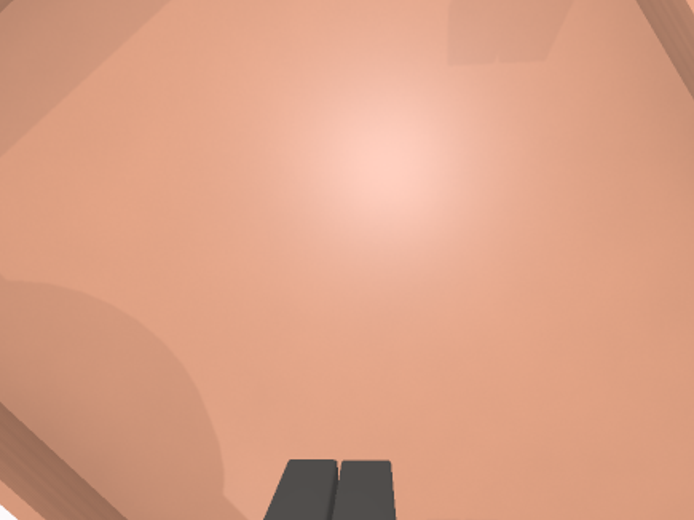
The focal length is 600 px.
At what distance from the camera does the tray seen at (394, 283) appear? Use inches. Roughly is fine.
6 in
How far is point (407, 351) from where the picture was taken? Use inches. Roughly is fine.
6 in
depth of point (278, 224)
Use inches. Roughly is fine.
6 in
